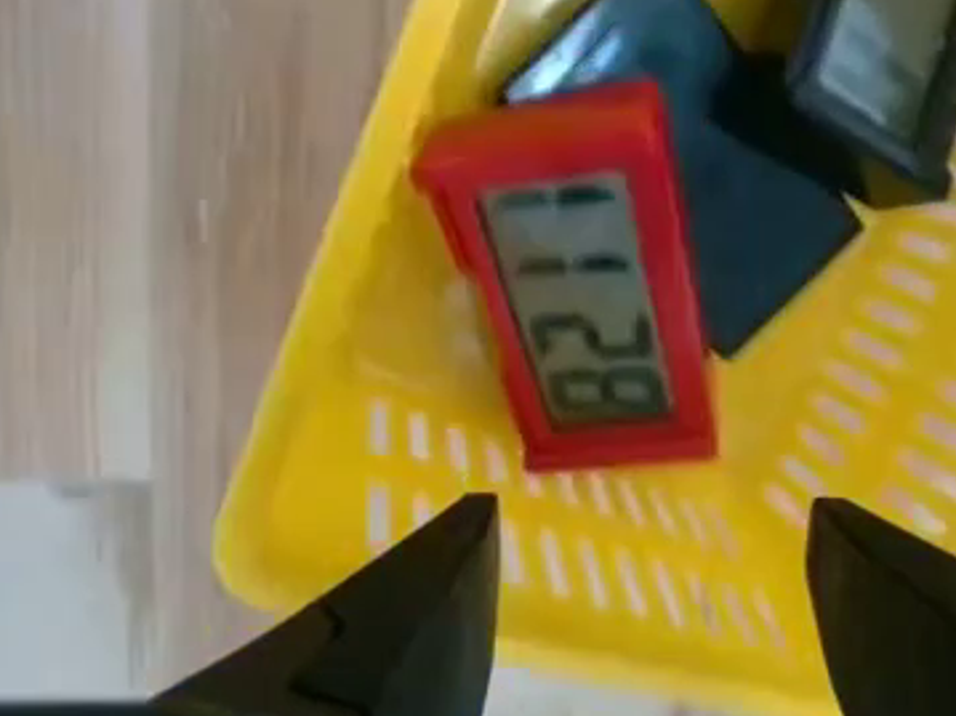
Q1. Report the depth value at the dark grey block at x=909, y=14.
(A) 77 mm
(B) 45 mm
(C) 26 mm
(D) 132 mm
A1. (D)

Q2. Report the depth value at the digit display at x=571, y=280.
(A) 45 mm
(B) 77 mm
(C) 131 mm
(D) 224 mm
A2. (C)

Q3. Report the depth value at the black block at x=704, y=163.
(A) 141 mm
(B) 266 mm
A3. (A)

